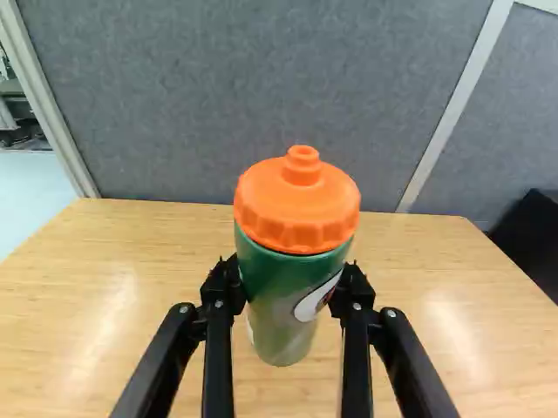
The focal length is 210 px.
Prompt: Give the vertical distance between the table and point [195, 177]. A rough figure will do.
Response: Around 62 millimetres

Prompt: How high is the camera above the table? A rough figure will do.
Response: Around 326 millimetres

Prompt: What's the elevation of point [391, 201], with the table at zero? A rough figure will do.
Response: Around 21 millimetres

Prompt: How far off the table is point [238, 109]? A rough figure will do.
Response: Around 226 millimetres

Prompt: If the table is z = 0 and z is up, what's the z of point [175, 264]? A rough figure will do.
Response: Around 0 millimetres

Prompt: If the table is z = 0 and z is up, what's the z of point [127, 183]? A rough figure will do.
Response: Around 34 millimetres

